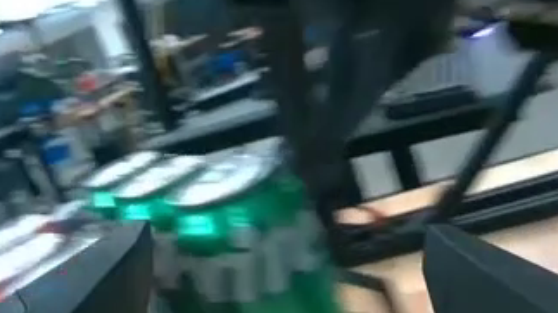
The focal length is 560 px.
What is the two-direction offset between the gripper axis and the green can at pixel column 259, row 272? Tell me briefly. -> Roughly 0.0 inches to the left and 3.3 inches down.
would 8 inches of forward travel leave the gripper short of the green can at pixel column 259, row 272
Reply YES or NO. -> NO
